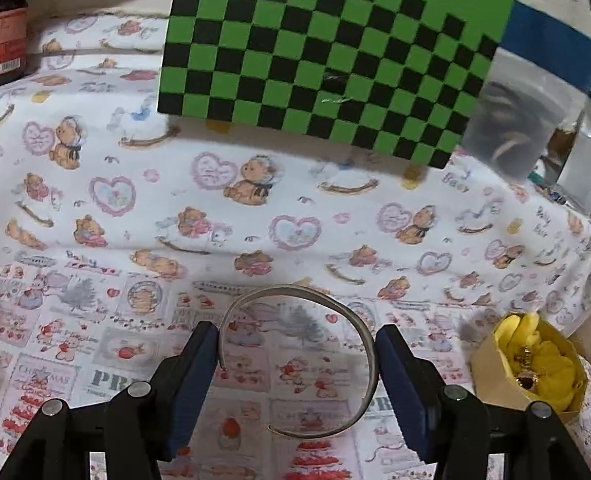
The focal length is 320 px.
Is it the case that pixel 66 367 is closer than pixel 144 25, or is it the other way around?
pixel 66 367

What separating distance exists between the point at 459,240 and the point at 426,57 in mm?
169

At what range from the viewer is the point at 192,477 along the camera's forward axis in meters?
0.125

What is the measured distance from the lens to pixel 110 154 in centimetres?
17.1

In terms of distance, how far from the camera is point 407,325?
26.1cm

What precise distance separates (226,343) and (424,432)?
0.163m

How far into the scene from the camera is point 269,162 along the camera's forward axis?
0.625 ft

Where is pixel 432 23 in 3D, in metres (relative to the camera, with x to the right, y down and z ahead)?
(0.070, -0.111, 0.123)

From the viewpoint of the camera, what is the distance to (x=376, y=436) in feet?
0.565

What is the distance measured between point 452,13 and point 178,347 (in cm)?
25.7

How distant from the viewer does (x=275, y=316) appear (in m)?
0.237

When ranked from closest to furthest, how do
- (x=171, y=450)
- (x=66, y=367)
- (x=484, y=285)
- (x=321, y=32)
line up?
1. (x=171, y=450)
2. (x=321, y=32)
3. (x=66, y=367)
4. (x=484, y=285)

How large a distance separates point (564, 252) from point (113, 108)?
0.458 meters

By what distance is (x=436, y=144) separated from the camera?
0.560 ft

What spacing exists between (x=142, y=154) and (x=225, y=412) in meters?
0.165

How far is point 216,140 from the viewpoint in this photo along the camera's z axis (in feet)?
0.581

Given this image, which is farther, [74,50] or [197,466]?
[74,50]

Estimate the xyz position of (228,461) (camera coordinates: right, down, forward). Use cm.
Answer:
(-3.7, 12.1, 13.9)

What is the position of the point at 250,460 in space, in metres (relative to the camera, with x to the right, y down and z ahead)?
(-0.025, 0.122, 0.143)

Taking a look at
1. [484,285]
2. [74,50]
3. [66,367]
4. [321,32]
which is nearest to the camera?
[321,32]

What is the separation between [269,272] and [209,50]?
16.9cm

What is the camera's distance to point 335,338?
0.769 ft

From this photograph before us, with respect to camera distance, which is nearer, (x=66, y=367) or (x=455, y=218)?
(x=66, y=367)
